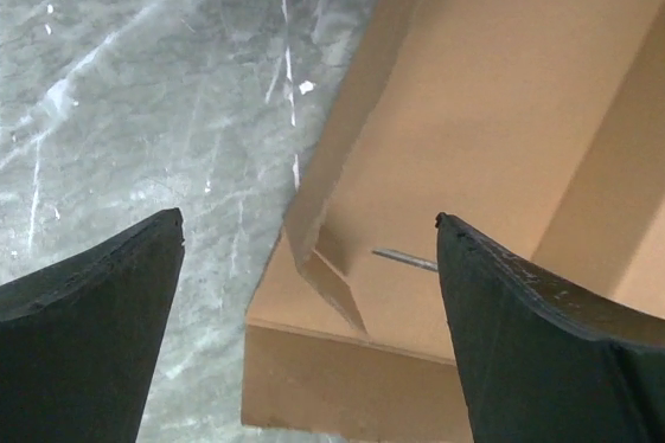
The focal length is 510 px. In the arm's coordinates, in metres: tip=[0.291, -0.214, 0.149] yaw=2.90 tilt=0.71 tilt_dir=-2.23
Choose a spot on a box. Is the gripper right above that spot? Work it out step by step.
Box: at (583, 104)
Where the gripper would land: (236, 136)
Offset right in the image ≈ 0.223 m
Offset up in the image ≈ 0.011 m
Image right, in the arm's axes = (cos(yaw), sin(yaw)) = (cos(2.90), sin(2.90)) = (-0.971, 0.239)
Image up, in the arm's axes = (-sin(yaw), cos(yaw)) = (-0.239, -0.971)
Move = offset right * image right + offset up * image up = 0.223 * (-0.971, 0.239) + 0.011 * (-0.239, -0.971) = (-0.219, 0.043) m
Goal = tip + move = (0.291, -0.214) + (-0.219, 0.043) = (0.072, -0.171) m
Length of the move = sqrt((-0.219)^2 + 0.043^2) = 0.223 m
Lined up (within 0.02 m)? 0.223 >= 0.02, so no
